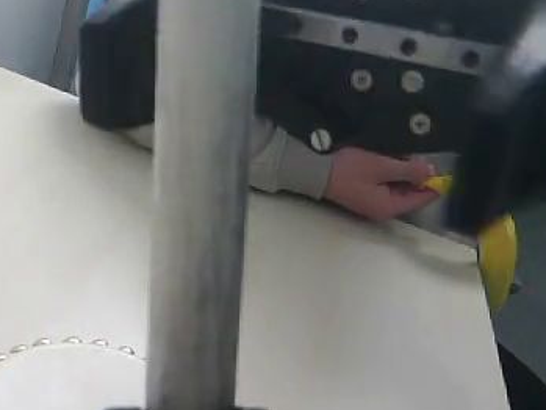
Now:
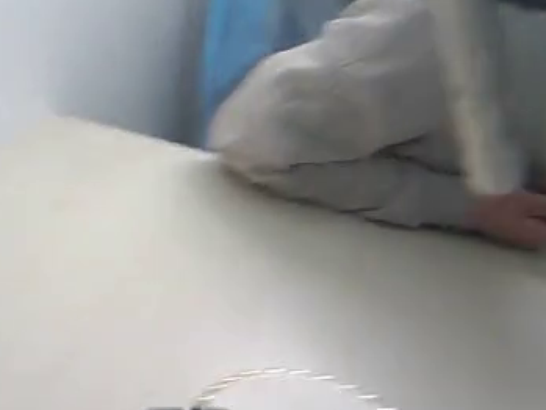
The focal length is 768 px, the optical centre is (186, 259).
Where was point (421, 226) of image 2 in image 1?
[279, 192]
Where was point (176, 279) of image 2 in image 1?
[0, 229]
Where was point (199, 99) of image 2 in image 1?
[71, 38]
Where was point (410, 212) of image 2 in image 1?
[265, 177]
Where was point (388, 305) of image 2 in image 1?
hidden
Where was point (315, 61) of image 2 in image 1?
hidden
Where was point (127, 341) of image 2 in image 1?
out of view
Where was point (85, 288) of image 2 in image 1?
out of view
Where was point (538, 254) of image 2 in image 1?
[386, 231]
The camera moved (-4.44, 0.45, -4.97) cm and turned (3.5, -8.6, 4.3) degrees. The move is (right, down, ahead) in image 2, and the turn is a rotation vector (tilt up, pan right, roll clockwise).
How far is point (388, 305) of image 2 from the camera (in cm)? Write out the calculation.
Match in image 1: hidden, so can't triangulate
Depth ~ 69.0 cm
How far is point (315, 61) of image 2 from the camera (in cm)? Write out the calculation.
Match in image 1: hidden, so can't triangulate
Depth ~ 79.3 cm
